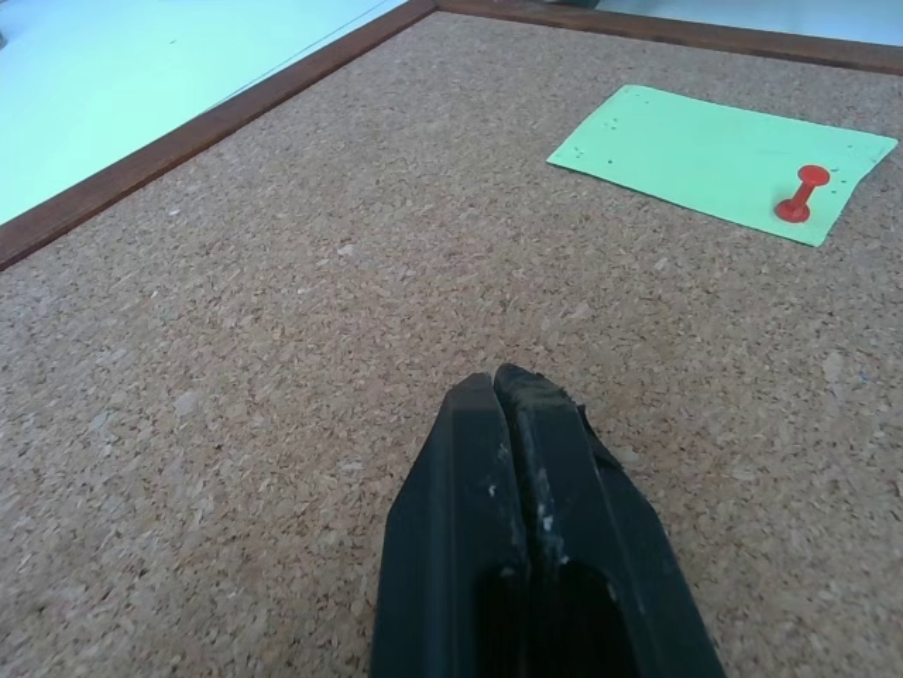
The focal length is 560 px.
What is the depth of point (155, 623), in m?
0.09
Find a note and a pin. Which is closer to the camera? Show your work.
Note: pixel (706, 149), depth ≈ 16.2 cm
Pin: pixel (799, 197), depth ≈ 13.6 cm
Depths: 13.6 < 16.2
Closer to the camera: pin
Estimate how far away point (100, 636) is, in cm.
8.5
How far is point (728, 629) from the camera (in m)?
0.08
